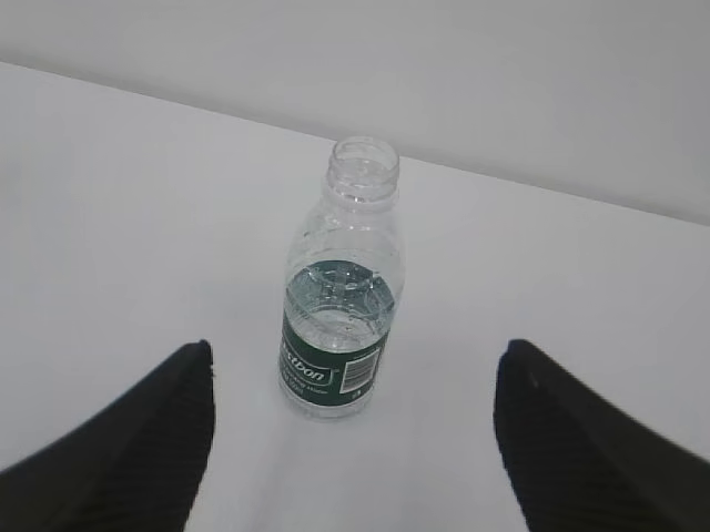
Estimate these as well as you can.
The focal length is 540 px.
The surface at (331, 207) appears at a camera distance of 236 millimetres.
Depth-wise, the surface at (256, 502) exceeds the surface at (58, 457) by 216 millimetres.
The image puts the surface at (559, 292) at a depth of 438 millimetres.
